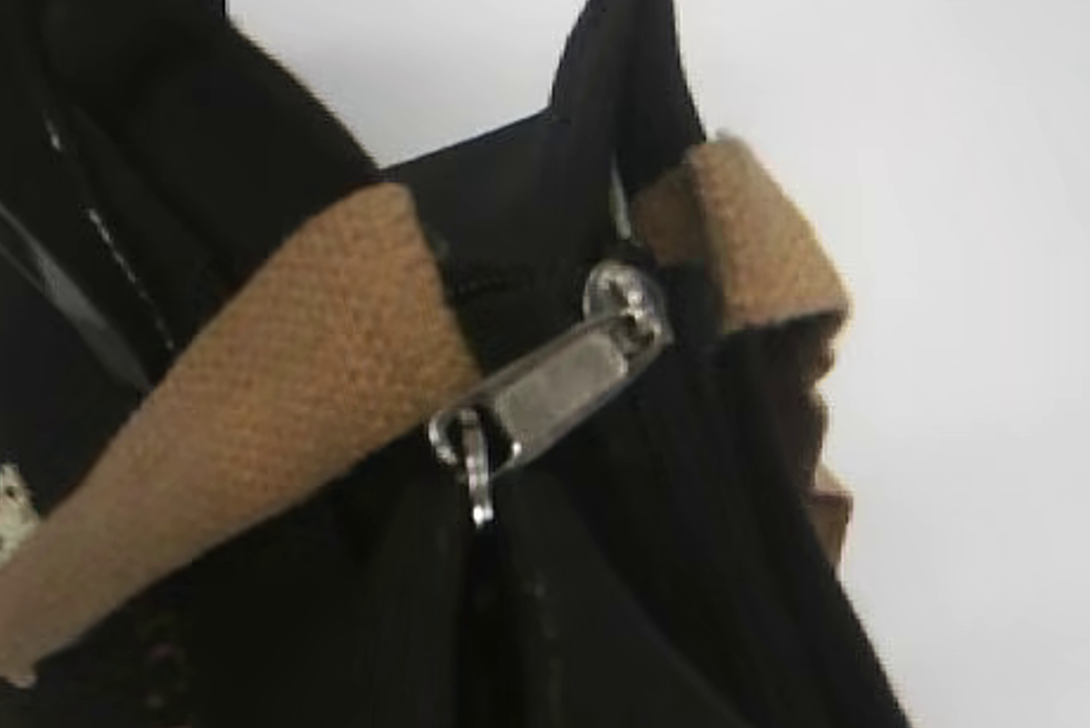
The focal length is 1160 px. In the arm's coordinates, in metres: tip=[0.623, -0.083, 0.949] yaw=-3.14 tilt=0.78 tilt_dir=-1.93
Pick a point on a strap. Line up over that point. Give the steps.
Strap: at (261, 375)
Going straight down, the gripper lands at: (237, 634)
Gap right in the picture ≈ -0.024 m, after correcting for the viewing angle (in raw pixels, the point is right of the landing spot)
Gap up in the picture ≈ 0.020 m
Picture right, in the arm's axes = (cos(yaw), sin(yaw)) = (cos(-3.14), sin(-3.14)) = (-1.000, -0.002)
Picture up, in the arm's axes = (-sin(yaw), cos(yaw)) = (0.002, -1.000)
Move = gap right × picture right + gap up × picture up = -0.024 × (-1.000, -0.002) + 0.020 × (0.002, -1.000) = (0.024, -0.020) m
Goal = tip + move = (0.623, -0.083) + (0.024, -0.020) = (0.647, -0.103) m
Distance to move = √(0.024² + (-0.020)²) = 0.031 m
Already lined up (within 0.02 m)? 0.031 ≥ 0.02, so no
